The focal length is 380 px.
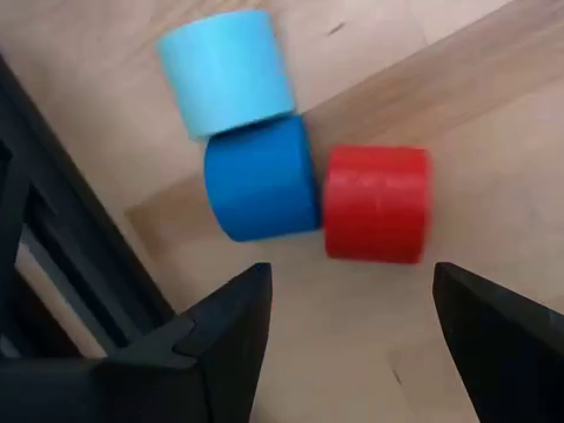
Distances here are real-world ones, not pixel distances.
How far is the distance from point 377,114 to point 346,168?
0.074ft

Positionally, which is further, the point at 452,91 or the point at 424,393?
the point at 424,393

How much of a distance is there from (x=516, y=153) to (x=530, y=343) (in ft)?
0.23

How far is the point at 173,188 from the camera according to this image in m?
0.14

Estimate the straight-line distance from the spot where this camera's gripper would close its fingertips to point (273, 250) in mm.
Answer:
39

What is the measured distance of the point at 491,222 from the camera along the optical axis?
0.12 metres

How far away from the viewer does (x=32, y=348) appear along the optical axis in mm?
147

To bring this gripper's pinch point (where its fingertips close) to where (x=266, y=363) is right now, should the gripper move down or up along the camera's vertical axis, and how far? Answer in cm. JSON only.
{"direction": "down", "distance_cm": 4.2}

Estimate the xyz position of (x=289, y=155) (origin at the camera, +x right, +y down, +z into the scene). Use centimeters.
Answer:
(0.2, -1.6, 10.8)

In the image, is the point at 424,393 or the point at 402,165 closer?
the point at 402,165

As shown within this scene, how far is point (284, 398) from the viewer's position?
0.529ft

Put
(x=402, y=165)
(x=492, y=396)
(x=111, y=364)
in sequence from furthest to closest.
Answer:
(x=402, y=165) → (x=492, y=396) → (x=111, y=364)

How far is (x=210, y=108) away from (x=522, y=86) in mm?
89

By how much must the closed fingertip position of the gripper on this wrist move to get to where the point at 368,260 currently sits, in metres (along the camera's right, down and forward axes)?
(0.007, -0.005, 0.009)

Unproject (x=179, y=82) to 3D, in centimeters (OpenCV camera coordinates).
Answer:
(-2.9, -3.7, 11.3)

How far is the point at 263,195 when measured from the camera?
0.11m

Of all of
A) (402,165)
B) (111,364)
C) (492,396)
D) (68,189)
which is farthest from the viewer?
(68,189)

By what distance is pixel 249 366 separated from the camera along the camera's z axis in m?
0.09

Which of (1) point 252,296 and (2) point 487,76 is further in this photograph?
(2) point 487,76

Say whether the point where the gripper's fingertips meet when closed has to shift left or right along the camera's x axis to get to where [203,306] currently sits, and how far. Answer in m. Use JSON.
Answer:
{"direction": "left", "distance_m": 0.035}

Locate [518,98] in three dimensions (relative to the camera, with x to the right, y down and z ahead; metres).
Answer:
(0.069, -0.033, 0.105)

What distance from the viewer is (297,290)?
142 mm

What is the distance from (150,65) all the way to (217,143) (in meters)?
0.04

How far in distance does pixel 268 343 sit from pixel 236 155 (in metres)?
0.08

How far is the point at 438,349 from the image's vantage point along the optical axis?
0.448ft

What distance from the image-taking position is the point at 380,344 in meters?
0.14

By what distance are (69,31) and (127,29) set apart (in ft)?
0.07
